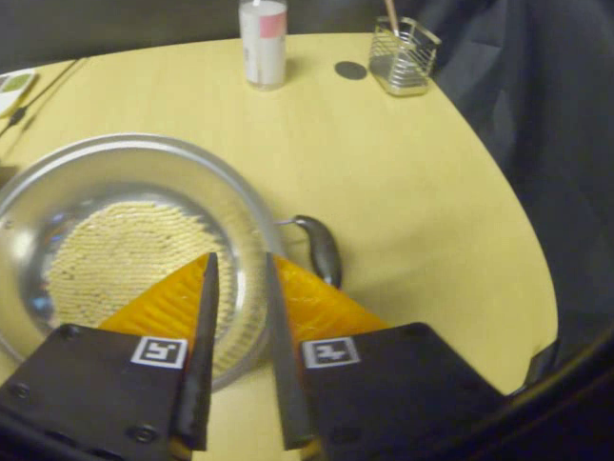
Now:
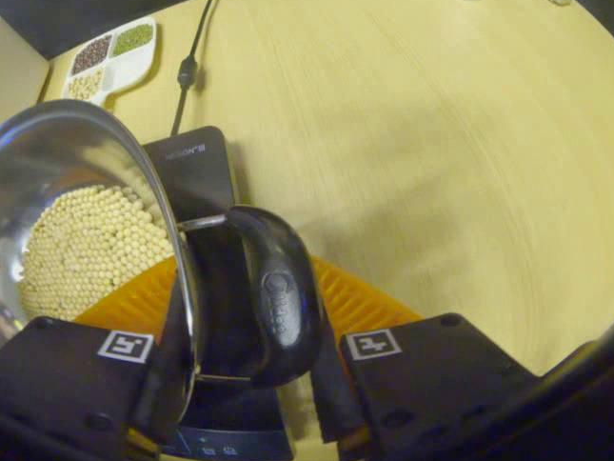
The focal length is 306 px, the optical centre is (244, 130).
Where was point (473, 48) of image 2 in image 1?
[208, 132]
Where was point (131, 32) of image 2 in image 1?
[18, 78]
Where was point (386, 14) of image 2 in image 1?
[161, 96]
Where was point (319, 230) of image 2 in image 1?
hidden
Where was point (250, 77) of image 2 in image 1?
[47, 127]
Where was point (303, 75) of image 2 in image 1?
[70, 133]
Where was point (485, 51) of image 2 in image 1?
[218, 137]
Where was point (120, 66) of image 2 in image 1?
out of view
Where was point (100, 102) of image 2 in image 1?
out of view
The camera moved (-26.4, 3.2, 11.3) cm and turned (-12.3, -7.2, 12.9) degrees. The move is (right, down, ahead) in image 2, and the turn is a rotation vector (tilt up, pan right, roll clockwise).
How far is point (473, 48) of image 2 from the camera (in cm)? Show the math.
Same point in image 1: (208, 132)
Lens distortion: too large to triangulate
Estimated depth: about 26.4 cm
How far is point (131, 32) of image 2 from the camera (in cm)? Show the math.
Same point in image 1: (18, 78)
Lens distortion: too large to triangulate
Estimated depth: about 41.1 cm
